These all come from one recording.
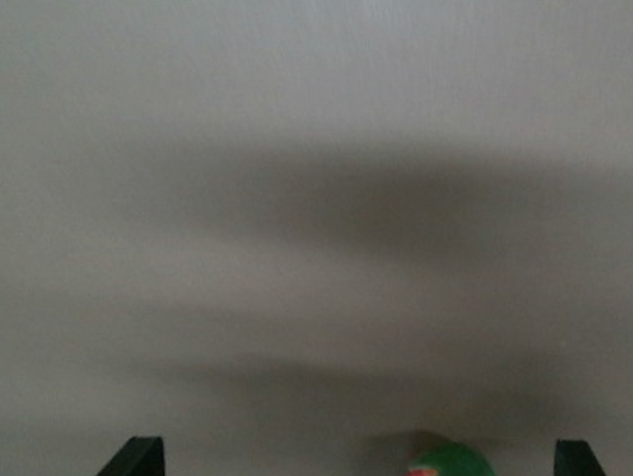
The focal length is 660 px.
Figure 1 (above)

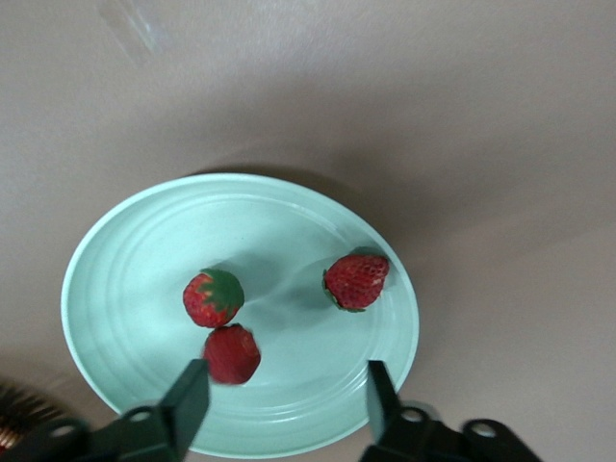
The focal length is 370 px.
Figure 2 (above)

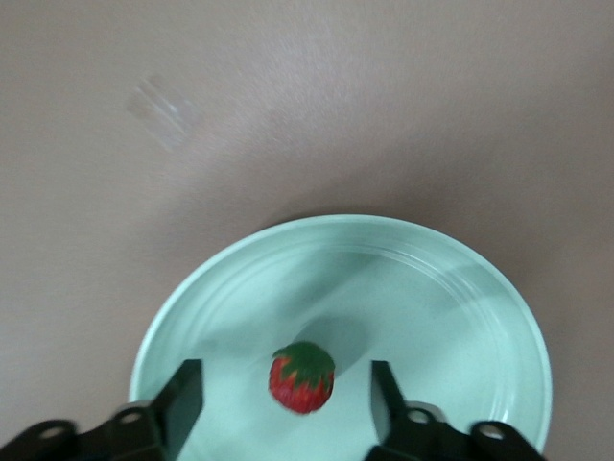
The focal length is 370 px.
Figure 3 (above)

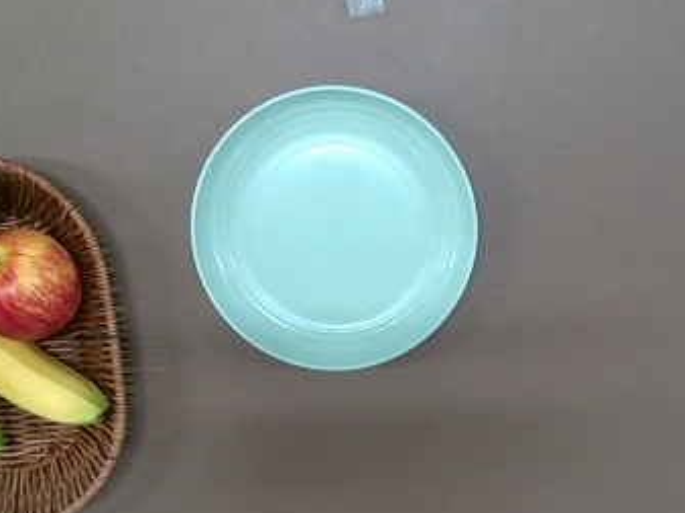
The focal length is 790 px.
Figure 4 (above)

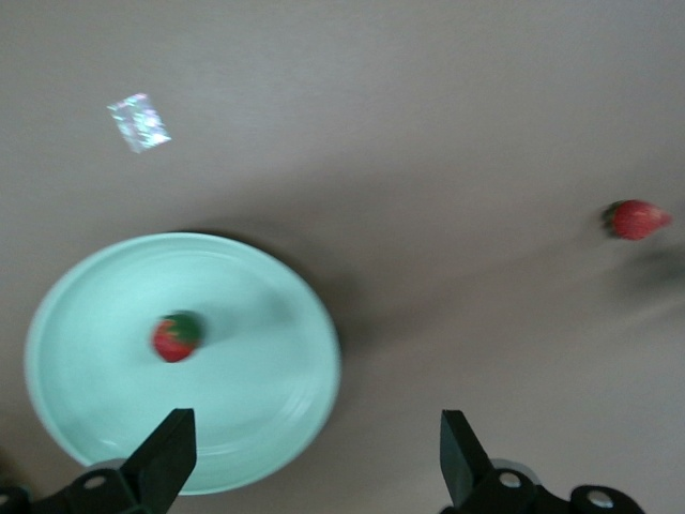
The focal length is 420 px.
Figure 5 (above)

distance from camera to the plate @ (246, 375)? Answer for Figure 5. 309 mm.
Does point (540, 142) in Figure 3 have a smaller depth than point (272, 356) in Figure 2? Yep.
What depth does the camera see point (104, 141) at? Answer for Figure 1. 222 mm.
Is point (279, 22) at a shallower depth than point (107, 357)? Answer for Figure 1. Yep.
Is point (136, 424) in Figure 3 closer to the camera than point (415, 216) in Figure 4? Yep.
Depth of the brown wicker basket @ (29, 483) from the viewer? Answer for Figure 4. 593 mm.
